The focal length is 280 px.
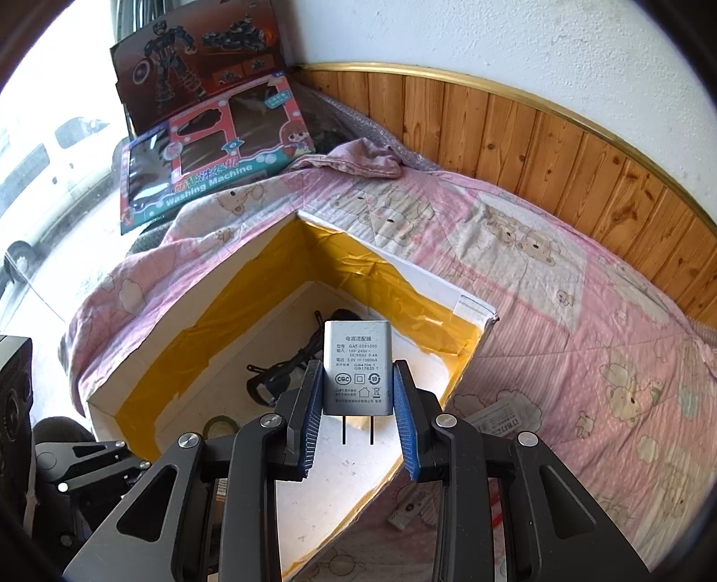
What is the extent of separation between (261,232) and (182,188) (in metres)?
0.39

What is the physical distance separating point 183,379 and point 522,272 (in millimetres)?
484

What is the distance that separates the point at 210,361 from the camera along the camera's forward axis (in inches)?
11.15

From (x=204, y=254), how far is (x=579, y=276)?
655mm

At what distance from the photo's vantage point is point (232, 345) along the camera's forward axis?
30.2cm

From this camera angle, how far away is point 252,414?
26.7cm

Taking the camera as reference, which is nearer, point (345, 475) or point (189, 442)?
point (189, 442)

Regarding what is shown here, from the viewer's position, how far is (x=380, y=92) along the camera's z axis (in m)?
0.49

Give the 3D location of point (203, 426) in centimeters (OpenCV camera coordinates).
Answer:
(-17.5, 15.0, 25.7)

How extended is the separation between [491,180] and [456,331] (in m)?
0.41

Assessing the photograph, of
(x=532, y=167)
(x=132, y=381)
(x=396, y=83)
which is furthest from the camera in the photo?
(x=396, y=83)

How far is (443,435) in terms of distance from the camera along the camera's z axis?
73mm

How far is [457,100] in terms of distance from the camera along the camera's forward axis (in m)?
0.41

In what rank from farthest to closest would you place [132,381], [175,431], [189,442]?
1. [175,431]
2. [132,381]
3. [189,442]

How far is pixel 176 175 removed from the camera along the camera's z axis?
0.48 meters

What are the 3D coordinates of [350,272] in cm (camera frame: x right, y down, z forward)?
(-0.5, -2.6, 29.5)

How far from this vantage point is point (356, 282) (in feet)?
1.00

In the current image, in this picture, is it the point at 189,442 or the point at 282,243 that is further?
the point at 282,243

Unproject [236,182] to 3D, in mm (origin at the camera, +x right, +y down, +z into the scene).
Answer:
(-241, -231, 491)

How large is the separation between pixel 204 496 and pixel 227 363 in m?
0.28

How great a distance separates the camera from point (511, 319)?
32.5 cm

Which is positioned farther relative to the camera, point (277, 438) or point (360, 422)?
point (360, 422)

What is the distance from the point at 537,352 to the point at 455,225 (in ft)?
0.82
